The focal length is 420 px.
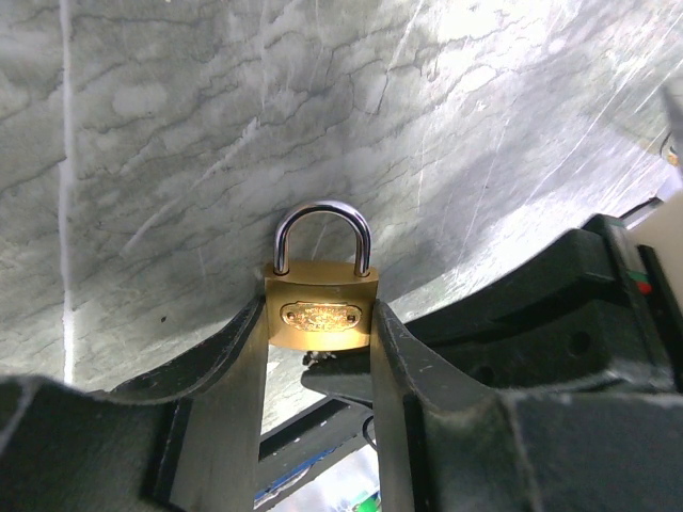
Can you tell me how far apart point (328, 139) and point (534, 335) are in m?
0.086

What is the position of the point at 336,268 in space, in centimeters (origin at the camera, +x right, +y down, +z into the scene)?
(-0.1, 0.3, 14.0)

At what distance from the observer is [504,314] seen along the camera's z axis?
0.142 m

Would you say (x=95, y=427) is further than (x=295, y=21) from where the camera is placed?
No

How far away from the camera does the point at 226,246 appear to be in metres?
0.122

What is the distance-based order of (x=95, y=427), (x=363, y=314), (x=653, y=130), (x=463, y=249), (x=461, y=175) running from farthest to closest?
(x=653, y=130)
(x=463, y=249)
(x=461, y=175)
(x=363, y=314)
(x=95, y=427)

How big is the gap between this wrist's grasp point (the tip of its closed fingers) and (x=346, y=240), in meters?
0.026

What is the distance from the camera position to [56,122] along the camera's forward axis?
0.076 m

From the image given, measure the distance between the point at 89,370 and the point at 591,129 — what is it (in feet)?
0.815

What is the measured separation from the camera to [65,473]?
4.1 cm

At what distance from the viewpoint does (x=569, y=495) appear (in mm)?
29

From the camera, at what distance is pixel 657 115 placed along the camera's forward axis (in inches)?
10.33

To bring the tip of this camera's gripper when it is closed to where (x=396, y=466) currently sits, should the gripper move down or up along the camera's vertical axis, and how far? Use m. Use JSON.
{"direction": "down", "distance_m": 0.023}

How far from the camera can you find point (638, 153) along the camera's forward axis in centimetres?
29.2

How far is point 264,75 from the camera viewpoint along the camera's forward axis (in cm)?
9.3

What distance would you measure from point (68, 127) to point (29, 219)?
0.022 metres

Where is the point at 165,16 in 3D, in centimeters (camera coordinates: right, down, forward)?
(-3.1, -4.4, 7.5)

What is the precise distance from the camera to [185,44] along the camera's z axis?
3.13 inches

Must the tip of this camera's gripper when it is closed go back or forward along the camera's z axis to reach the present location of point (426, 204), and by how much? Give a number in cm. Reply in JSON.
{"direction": "forward", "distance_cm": 2.2}

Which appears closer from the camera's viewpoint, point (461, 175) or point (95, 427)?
point (95, 427)

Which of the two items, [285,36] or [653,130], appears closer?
[285,36]

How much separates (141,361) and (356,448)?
29.5cm

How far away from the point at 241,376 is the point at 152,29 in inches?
2.91

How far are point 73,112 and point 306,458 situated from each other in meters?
0.300

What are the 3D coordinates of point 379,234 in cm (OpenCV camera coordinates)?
(1.6, -1.0, 16.6)

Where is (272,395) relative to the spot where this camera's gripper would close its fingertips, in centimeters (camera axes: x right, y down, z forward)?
(-2.8, 5.1, 6.1)

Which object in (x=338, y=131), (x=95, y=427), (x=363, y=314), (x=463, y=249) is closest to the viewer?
(x=95, y=427)
